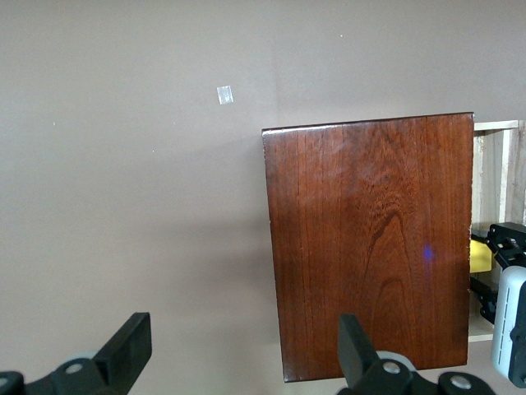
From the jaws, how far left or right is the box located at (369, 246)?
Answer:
right 14.2 cm
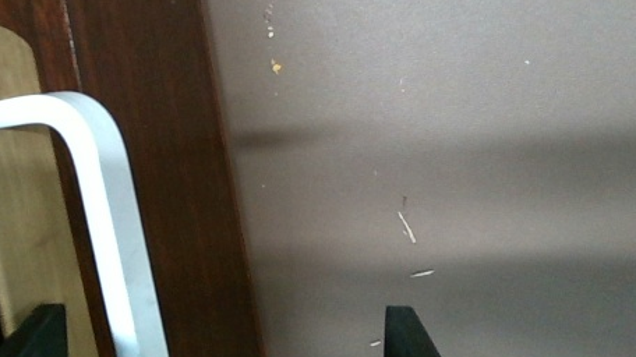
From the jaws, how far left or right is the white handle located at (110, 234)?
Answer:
left 2.7 cm
